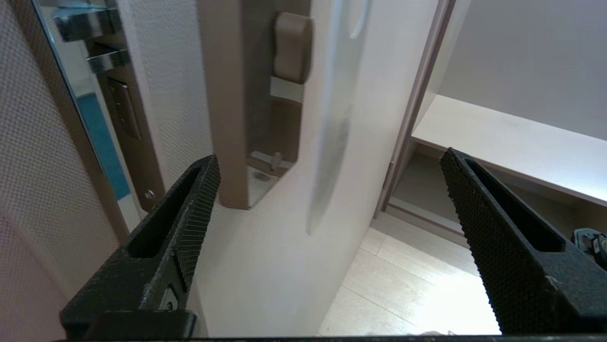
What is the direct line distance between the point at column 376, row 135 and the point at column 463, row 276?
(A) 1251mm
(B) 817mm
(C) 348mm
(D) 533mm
B
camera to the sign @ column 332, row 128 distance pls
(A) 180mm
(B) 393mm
B
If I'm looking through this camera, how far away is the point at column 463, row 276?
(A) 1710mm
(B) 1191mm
B
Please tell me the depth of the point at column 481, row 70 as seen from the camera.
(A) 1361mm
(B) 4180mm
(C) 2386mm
A
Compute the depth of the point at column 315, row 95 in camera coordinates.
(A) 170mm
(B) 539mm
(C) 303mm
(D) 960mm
C
